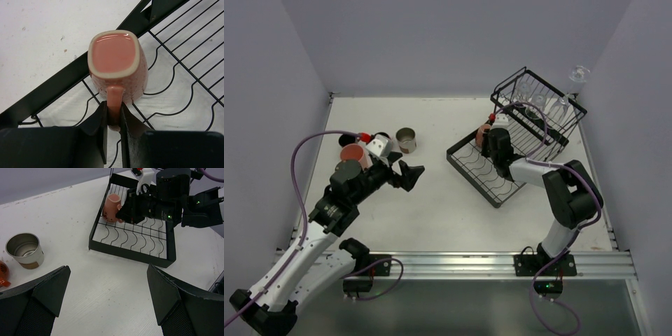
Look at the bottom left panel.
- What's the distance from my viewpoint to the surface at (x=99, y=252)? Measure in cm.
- 47.3 centimetres
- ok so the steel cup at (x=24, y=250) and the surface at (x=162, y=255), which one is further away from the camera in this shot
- the surface at (x=162, y=255)
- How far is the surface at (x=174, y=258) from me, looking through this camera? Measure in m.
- 0.442 metres
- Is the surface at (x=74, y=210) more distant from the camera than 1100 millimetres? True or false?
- false
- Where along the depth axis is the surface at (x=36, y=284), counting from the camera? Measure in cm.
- 9.0 centimetres
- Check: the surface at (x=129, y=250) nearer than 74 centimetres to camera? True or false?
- true
